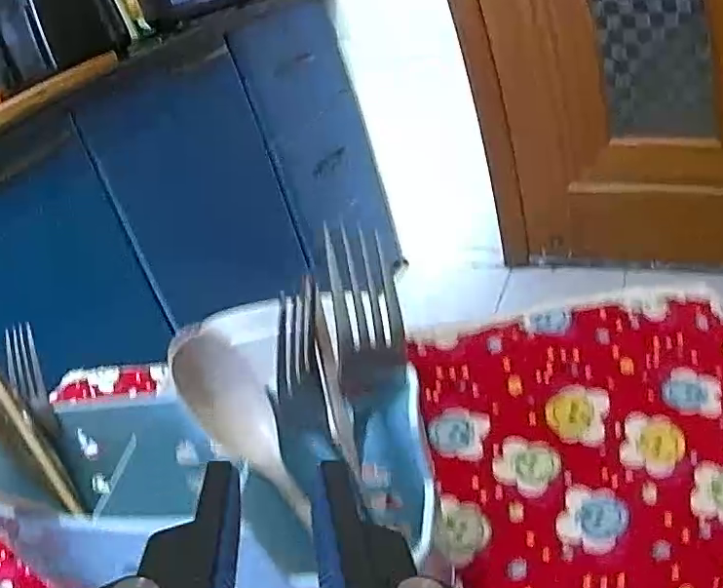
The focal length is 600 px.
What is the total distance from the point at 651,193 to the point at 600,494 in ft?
3.742

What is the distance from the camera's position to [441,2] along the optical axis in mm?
1201

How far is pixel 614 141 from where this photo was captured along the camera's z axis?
122.4 cm

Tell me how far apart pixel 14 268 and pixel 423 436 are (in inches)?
25.59

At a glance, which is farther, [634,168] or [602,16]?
[634,168]

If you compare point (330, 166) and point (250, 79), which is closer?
point (250, 79)

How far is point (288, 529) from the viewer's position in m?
0.206

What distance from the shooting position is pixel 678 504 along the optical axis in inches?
10.44

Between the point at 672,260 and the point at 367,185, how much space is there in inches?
30.60

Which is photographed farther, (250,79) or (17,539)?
(250,79)

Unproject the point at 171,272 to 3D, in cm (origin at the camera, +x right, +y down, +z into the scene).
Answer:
(-29.8, -3.5, 90.6)

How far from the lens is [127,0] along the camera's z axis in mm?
1197

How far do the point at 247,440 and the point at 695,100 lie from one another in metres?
1.251

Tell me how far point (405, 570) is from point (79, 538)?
151mm

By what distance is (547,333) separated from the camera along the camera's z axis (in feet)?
1.274

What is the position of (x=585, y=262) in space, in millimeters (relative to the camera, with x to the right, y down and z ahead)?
(562, -82, 1424)

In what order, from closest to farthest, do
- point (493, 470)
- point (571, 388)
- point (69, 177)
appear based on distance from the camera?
point (493, 470) < point (571, 388) < point (69, 177)

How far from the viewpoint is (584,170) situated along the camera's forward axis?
1299 mm

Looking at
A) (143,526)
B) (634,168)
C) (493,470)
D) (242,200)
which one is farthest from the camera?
(634,168)

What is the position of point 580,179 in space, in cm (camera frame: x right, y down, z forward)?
(51.4, -26.6, 131.3)

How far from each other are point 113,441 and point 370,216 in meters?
1.274

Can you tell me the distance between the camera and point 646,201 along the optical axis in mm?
1256

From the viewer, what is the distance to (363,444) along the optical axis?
0.687 feet
